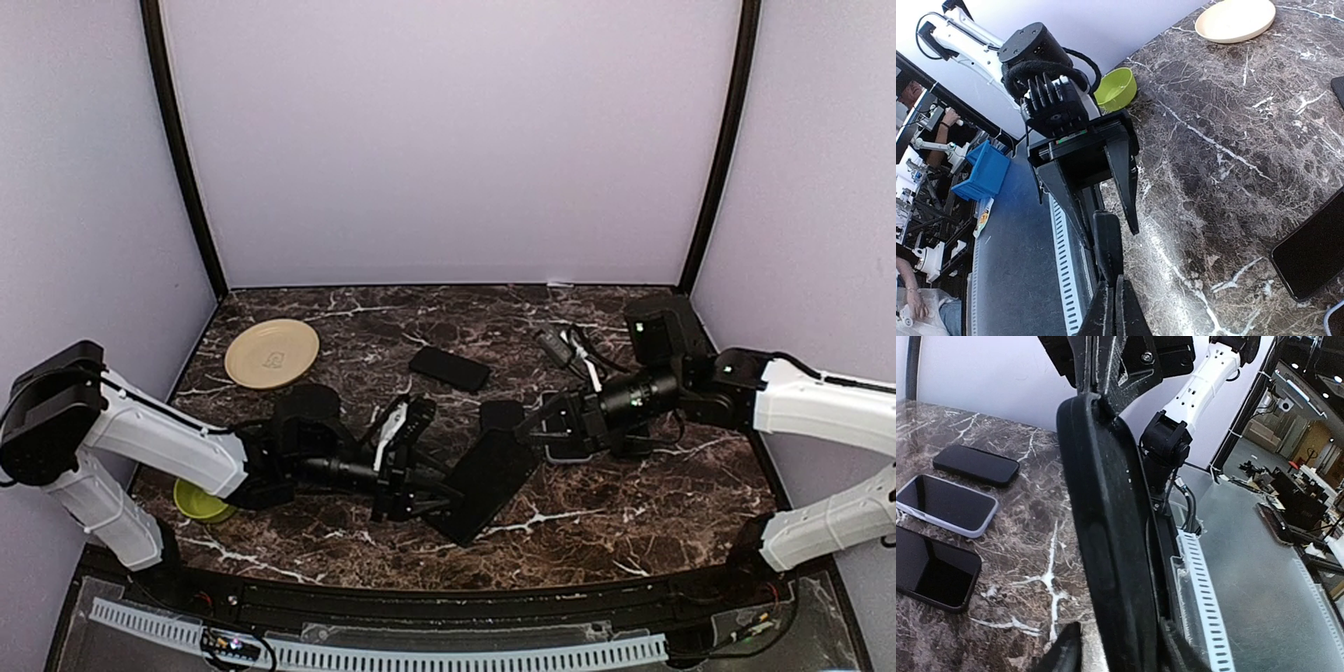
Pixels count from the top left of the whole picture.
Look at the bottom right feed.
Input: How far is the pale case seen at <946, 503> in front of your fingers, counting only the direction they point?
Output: I'd say 18.2 cm.
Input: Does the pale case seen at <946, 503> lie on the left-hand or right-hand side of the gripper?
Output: Pretty sure it's left.
